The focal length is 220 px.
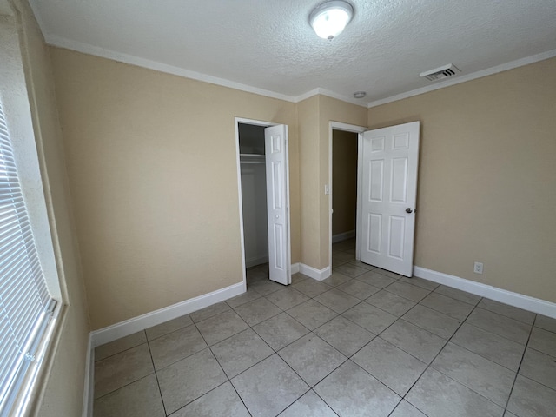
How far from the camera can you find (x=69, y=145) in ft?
5.80

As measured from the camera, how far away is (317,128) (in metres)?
2.86

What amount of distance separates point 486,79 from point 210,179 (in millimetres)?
3142

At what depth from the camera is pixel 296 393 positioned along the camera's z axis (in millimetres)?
1519

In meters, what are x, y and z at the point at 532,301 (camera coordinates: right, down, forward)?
(2.60, 0.95, 2.29)

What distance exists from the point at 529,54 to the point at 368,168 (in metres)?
1.84

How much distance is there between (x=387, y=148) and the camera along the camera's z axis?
3160mm

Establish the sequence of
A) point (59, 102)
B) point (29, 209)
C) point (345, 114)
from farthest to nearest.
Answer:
point (345, 114) → point (59, 102) → point (29, 209)

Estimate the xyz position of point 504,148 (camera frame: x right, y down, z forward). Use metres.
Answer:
(2.37, -0.62, 2.35)

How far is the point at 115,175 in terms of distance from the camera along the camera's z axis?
1.95m

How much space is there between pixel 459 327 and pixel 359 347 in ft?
3.37

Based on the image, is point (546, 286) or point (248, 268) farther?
point (248, 268)

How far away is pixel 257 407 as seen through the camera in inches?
56.8

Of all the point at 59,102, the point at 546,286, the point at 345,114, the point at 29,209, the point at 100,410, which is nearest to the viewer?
the point at 29,209

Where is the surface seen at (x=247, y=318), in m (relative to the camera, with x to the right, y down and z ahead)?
(-0.32, 1.14, 2.34)

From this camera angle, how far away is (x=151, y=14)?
58.2 inches

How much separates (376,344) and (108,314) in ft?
7.82

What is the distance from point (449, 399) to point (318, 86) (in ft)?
10.1

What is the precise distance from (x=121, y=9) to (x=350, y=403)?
9.59 feet

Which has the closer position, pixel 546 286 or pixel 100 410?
pixel 100 410

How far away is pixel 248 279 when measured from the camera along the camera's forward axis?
3240 mm

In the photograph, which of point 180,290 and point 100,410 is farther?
point 180,290

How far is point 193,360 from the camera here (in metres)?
1.81
